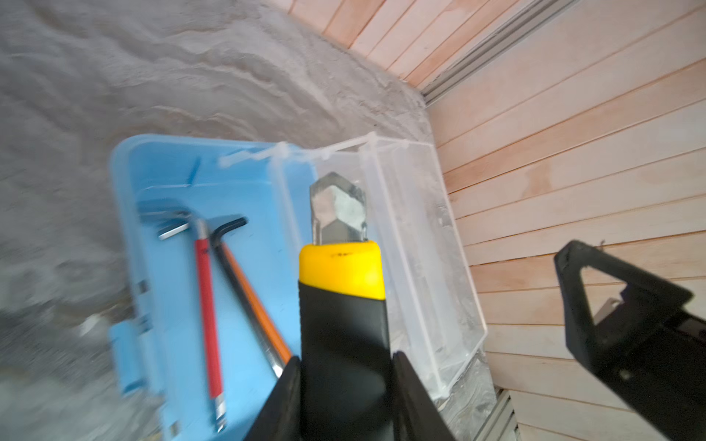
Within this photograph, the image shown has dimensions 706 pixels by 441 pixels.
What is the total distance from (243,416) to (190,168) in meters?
0.215

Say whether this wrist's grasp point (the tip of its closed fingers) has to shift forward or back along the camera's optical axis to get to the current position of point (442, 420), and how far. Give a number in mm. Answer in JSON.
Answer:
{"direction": "back", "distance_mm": 30}

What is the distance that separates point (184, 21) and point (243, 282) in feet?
0.917

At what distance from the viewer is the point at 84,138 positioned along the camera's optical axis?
0.201 meters

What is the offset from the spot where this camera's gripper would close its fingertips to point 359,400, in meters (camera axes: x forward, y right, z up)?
(-0.012, 0.005, -0.003)

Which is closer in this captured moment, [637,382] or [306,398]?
[306,398]

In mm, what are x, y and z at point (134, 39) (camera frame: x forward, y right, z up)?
(241, -205, 172)

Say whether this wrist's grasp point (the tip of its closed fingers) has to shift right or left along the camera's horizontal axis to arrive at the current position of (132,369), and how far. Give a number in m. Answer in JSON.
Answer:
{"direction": "left", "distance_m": 0.128}

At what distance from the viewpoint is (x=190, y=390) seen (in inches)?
8.16

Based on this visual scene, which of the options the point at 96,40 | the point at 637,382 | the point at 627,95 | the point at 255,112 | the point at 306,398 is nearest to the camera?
the point at 306,398

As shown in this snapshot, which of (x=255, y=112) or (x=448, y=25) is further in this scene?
(x=448, y=25)

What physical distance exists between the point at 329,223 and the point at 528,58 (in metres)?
0.689

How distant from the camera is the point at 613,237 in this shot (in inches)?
18.10

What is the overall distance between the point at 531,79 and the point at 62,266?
776mm

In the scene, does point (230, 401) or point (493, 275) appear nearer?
point (230, 401)

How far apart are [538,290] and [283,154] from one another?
0.616 metres

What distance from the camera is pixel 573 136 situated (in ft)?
1.617

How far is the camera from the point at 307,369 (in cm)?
8.4

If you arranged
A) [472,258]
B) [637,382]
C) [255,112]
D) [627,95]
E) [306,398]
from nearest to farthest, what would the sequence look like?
[306,398] → [637,382] → [255,112] → [627,95] → [472,258]

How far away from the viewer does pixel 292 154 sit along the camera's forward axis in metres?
0.221

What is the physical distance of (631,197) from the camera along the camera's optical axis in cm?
44.2

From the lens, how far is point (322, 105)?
391 millimetres

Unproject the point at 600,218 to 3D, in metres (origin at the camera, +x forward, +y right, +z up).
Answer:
(0.471, 0.487, 0.018)

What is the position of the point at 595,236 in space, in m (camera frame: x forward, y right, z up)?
(0.477, 0.483, -0.016)

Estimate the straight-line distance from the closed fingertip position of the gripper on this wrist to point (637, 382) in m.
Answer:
0.172

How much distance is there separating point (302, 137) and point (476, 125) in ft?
1.604

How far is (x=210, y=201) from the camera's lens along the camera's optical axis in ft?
0.821
